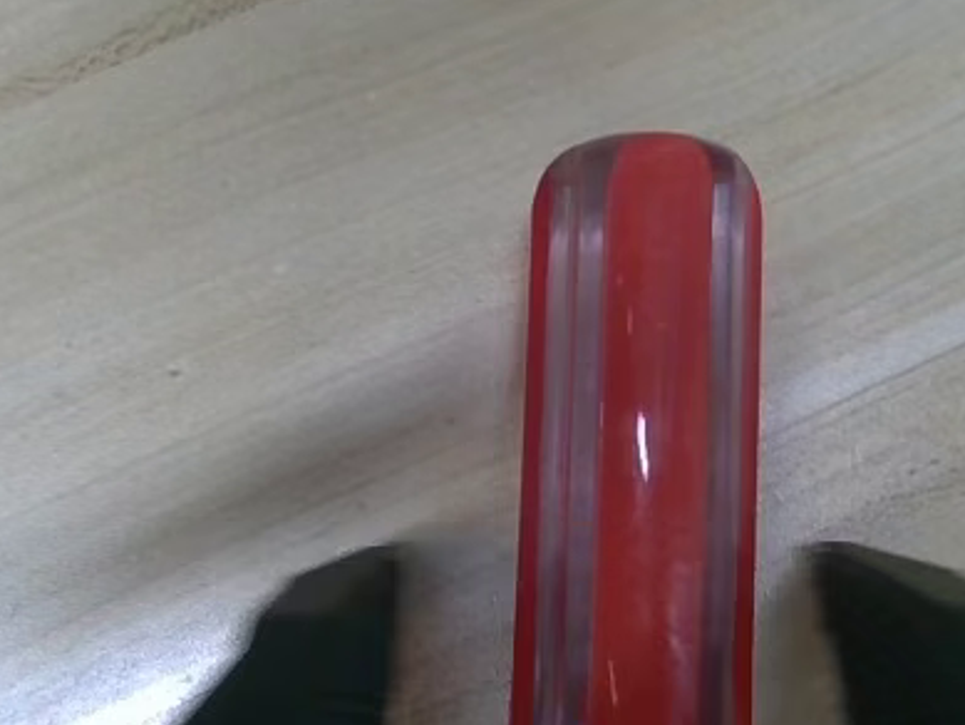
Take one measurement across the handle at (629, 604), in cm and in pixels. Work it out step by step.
Physical size ≈ 2.2 cm
Endpoints: (516, 601), (752, 609)
Size in the image = √((752 - 516)² + (609 - 601)²) = 236 px
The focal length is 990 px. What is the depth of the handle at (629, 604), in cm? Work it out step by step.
Depth = focal length × physical size / size in the image = 990 × 2.2 / 236 = 9.2 cm
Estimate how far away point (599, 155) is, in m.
0.093
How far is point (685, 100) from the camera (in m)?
0.112
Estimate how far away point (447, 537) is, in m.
0.108
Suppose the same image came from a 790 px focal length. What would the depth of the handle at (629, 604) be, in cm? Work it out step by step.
Depth = focal length × physical size / size in the image = 790 × 2.2 / 236 = 7.4 cm
